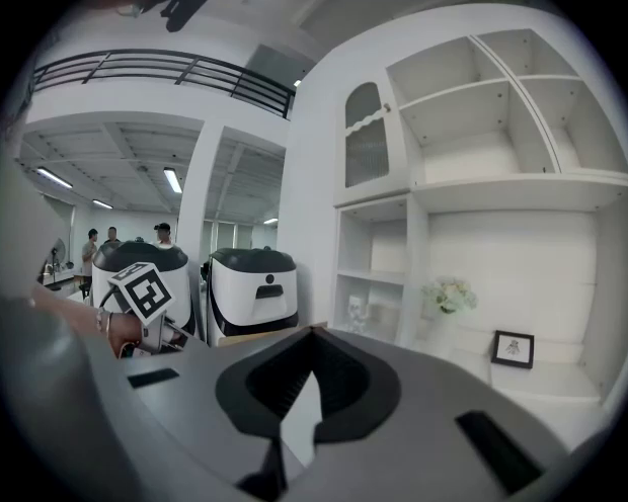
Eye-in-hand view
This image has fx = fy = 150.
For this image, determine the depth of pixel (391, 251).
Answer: 63.7 centimeters
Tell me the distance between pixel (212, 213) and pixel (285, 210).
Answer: 440.9 centimeters
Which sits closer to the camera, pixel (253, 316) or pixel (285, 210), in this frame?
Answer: pixel (253, 316)
